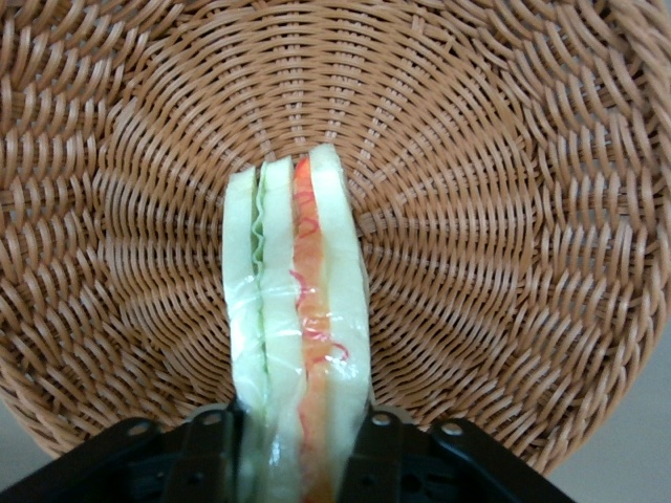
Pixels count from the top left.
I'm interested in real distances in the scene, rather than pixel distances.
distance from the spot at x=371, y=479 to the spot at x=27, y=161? 7.0 inches or so.
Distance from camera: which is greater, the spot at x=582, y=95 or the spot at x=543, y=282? the spot at x=543, y=282
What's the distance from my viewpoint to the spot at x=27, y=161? About 6.5 inches from the camera.
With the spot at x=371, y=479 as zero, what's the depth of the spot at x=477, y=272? Just about 4.6 inches.
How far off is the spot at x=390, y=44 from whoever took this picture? Its depth is about 7.2 inches.
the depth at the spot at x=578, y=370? I'd estimate 7.1 inches.
